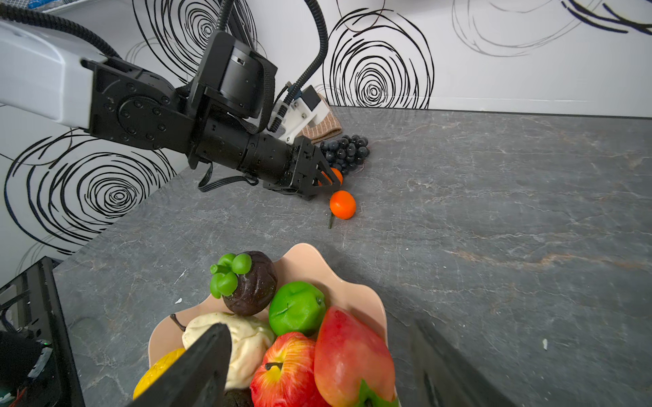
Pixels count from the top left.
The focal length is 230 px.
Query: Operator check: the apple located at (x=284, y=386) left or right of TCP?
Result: Left
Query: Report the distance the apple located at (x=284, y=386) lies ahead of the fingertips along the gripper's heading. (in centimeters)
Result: 3.3 centimeters
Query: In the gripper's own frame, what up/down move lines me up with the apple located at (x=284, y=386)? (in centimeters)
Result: 10.6 centimeters down
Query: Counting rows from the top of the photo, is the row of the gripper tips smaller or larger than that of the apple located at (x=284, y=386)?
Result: Smaller
